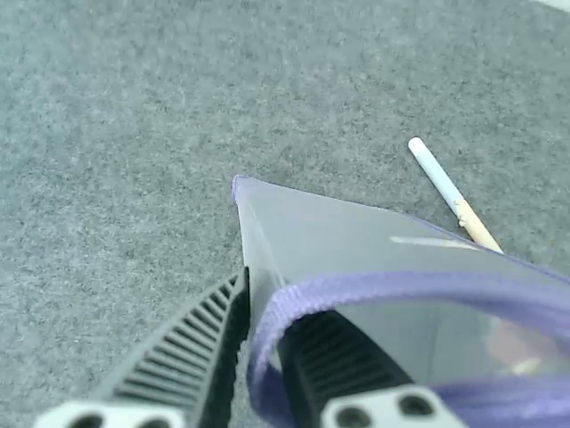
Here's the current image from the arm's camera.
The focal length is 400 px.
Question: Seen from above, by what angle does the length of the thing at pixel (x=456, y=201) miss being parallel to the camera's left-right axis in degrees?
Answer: Roughly 61 deg.

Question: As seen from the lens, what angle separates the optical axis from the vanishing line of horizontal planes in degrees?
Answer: Roughly 68 deg.

